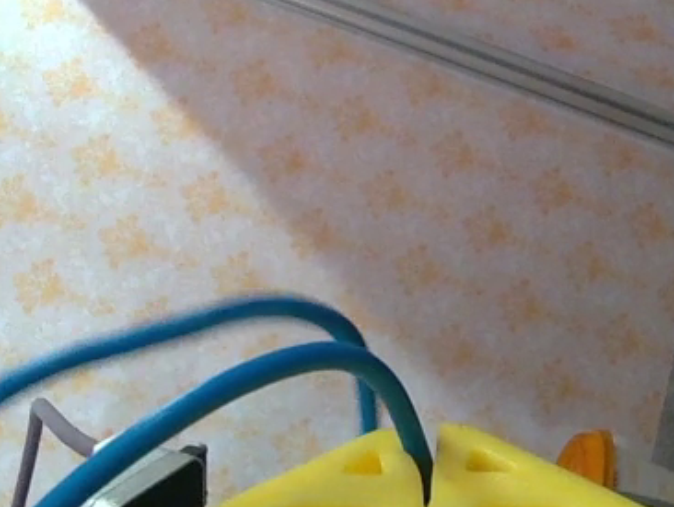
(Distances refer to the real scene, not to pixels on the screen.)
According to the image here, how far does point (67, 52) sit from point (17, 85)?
0.063m

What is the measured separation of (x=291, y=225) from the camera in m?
0.808

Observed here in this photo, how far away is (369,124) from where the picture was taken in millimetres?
826

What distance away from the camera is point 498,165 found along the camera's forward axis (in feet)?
2.709

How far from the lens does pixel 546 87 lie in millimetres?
817

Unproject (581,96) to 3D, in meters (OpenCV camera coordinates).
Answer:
(0.289, -0.185, 0.815)

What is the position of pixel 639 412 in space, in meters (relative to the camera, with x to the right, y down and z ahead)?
(0.342, 0.180, 0.791)

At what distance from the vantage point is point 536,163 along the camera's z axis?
0.827 metres

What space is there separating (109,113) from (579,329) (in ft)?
1.895

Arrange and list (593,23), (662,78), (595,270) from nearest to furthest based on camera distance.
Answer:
(593,23) < (662,78) < (595,270)

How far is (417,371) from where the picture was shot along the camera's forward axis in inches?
31.19

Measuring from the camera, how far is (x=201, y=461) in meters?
0.260

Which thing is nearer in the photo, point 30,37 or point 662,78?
point 662,78

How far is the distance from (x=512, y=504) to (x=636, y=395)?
80.3 centimetres

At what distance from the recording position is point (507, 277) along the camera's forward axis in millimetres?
808

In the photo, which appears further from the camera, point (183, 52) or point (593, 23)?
point (183, 52)

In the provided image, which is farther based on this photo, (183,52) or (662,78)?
(183,52)

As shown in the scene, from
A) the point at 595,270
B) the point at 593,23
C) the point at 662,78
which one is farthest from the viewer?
the point at 595,270

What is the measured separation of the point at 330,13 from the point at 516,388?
18.66 inches

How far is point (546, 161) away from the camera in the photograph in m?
0.827

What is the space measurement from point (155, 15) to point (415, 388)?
0.511 metres

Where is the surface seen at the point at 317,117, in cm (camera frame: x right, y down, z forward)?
(-2.1, -15.7, 82.6)

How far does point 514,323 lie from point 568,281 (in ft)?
0.266
